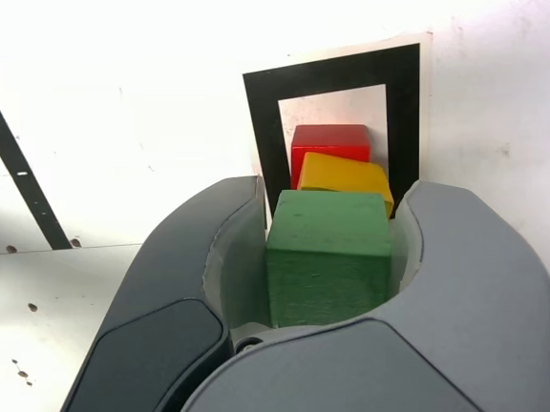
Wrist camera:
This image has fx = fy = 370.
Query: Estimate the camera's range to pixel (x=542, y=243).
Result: It's roughly 24.7 cm from the lens.
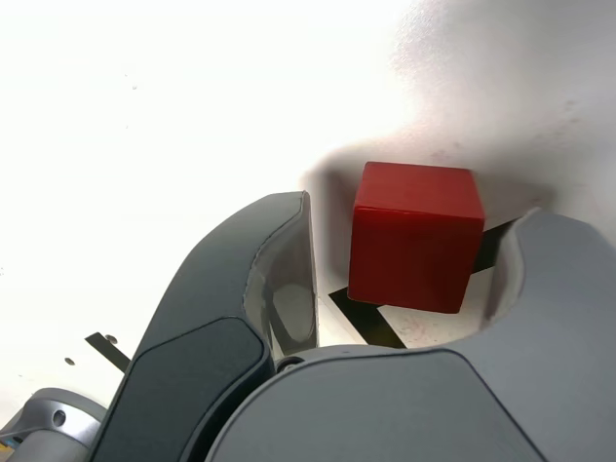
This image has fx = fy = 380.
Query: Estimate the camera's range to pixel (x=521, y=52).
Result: It's roughly 12.4 cm from the lens.
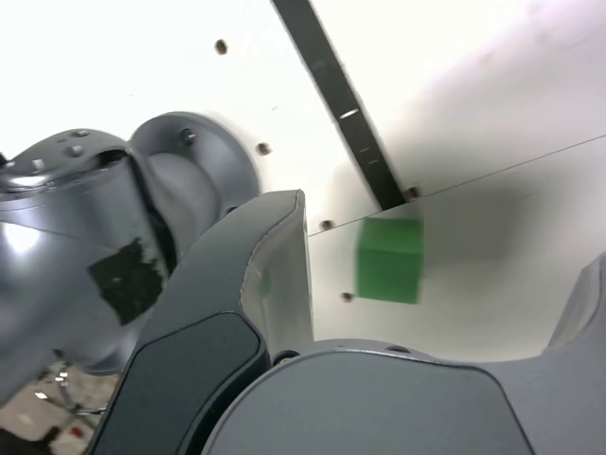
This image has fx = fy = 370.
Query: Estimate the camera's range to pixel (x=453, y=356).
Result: It's roughly 30.3 cm from the lens.
